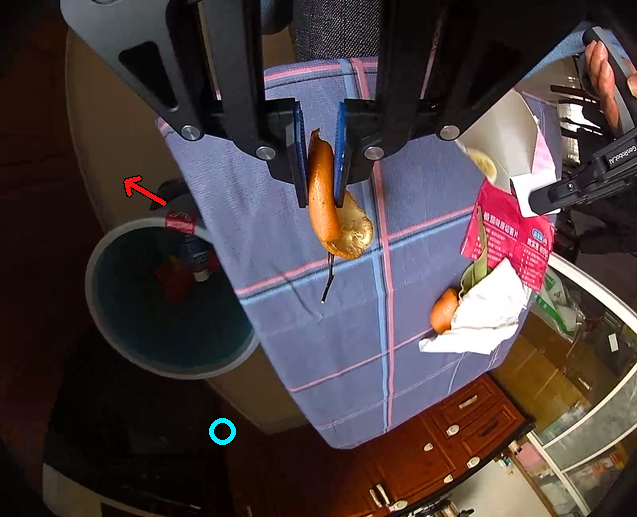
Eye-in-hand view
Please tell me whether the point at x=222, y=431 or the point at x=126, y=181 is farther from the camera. The point at x=222, y=431 is the farther one.
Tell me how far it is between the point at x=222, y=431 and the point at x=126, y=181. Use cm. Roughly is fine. The distance is about 83 cm.
